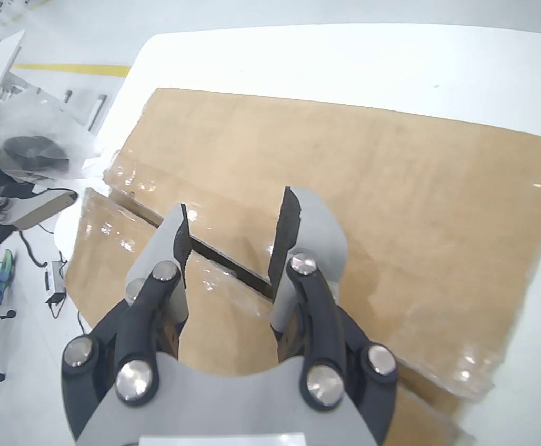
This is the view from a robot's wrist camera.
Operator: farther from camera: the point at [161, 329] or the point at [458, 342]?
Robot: point at [458, 342]
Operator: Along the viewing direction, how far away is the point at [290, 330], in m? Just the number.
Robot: 0.081
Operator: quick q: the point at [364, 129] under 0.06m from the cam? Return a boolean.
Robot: false
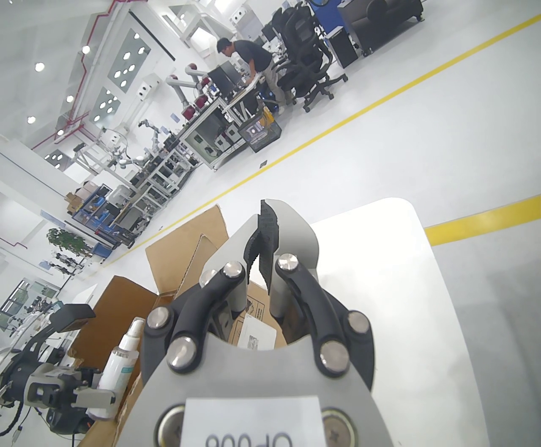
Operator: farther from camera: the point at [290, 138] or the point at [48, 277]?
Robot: point at [48, 277]
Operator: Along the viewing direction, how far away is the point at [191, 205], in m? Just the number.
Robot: 3.460
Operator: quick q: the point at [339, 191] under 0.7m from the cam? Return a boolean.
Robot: false
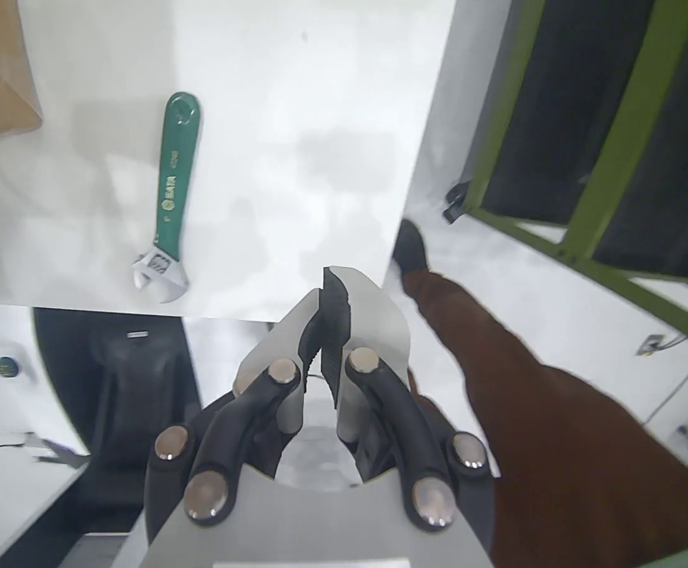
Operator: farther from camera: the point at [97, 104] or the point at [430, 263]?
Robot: point at [430, 263]
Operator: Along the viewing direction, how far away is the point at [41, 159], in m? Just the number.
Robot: 0.181
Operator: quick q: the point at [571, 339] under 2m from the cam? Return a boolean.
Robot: true
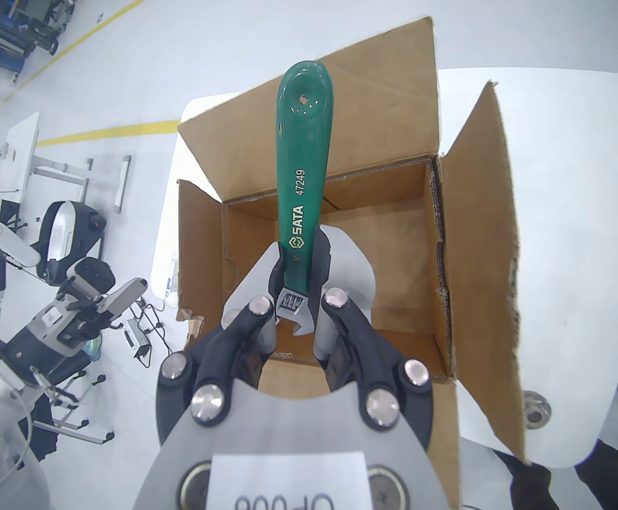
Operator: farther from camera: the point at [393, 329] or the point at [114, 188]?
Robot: point at [114, 188]
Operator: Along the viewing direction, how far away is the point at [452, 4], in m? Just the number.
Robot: 0.920
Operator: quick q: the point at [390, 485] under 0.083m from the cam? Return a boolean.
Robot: true
